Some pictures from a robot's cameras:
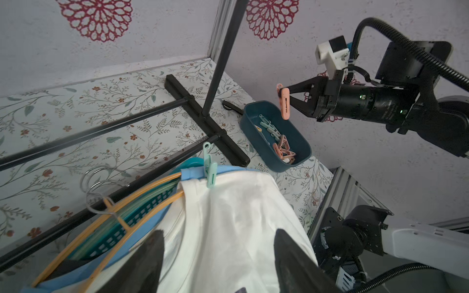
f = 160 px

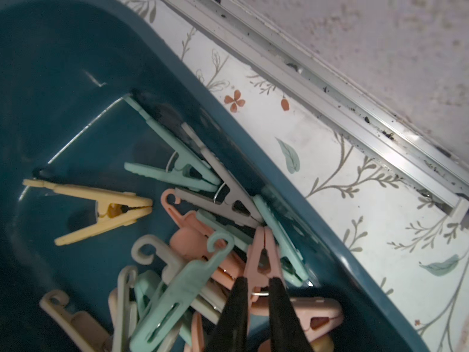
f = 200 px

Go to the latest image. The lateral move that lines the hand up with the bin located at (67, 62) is 3.9 inches to the left.
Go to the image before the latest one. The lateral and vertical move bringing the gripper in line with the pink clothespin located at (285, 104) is 4.9 inches to the right and 0.3 inches up.
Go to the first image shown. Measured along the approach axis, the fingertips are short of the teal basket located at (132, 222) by 3.8 inches.
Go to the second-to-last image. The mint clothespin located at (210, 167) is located 6.3 inches from the end effector's fingertips.
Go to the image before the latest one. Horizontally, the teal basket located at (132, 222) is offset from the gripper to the left.
